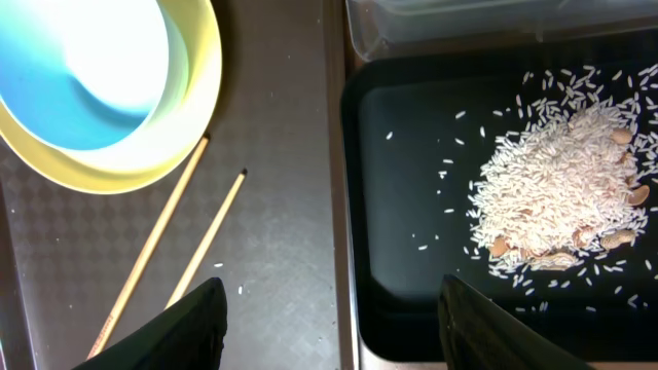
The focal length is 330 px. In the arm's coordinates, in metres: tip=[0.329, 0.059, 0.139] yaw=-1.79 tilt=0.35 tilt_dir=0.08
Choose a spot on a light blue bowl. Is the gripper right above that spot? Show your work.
Light blue bowl: pixel (56, 109)
Going straight down, the gripper lands at: (347, 218)
Gap right in the image ≈ -0.202 m
Gap up in the image ≈ 0.073 m
Image right, in the arm's axes = (cos(yaw), sin(yaw)) = (cos(-1.79), sin(-1.79)) = (-0.217, -0.976)
Image up, in the arm's axes = (-sin(yaw), cos(yaw)) = (0.976, -0.217)
Move = gap right × image right + gap up × image up = -0.202 × (-0.217, -0.976) + 0.073 × (0.976, -0.217) = (0.115, 0.181) m
New position = tip + move = (0.329, 0.059) + (0.115, 0.181) = (0.444, 0.240) m
Distance to move = √(0.115² + 0.181²) = 0.214 m
Lined up (within 0.02 m)? 0.214 ≥ 0.02, so no
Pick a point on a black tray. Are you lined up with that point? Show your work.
Black tray: pixel (405, 96)
Going straight down, the gripper lands at: (347, 218)
Gap right in the image ≈ 0.037 m
Gap up in the image ≈ 0.081 m
Image right, in the arm's axes = (cos(yaw), sin(yaw)) = (cos(-1.79), sin(-1.79)) = (-0.217, -0.976)
Image up, in the arm's axes = (-sin(yaw), cos(yaw)) = (0.976, -0.217)
Move = gap right × image right + gap up × image up = 0.037 × (-0.217, -0.976) + 0.081 × (0.976, -0.217) = (0.071, -0.054) m
New position = tip + move = (0.329, 0.059) + (0.071, -0.054) = (0.400, 0.005) m
Distance to move = √(0.071² + (-0.054)²) = 0.089 m
Lined up (within 0.02 m)? 0.089 ≥ 0.02, so no
